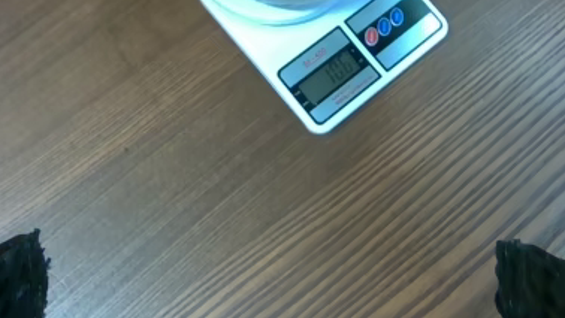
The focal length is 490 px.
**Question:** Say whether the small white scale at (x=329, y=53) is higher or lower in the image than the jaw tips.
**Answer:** higher

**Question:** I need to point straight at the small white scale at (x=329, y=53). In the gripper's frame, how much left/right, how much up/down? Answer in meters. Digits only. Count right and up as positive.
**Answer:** 0.038, -0.072

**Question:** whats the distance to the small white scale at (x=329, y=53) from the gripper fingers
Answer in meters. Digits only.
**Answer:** 0.308

